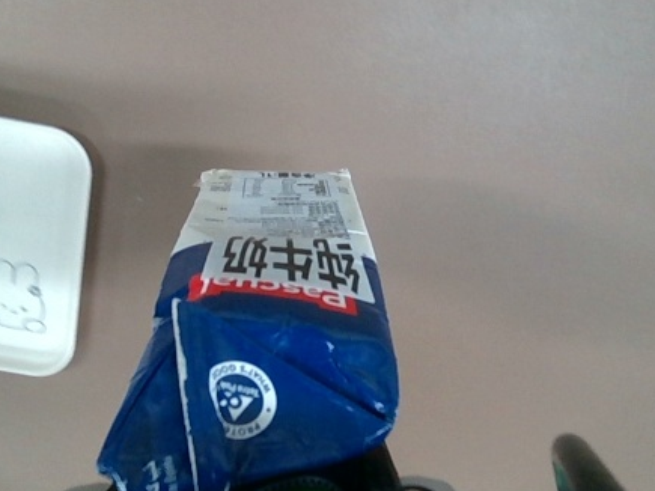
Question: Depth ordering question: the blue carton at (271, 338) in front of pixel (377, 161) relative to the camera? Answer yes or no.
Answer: Yes

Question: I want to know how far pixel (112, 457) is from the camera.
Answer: 11.3 cm

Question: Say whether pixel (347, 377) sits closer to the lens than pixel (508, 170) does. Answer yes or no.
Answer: Yes

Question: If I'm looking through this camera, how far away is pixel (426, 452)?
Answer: 56.4 cm

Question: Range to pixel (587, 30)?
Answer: 45.1 cm

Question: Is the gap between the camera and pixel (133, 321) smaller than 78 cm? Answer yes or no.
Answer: Yes

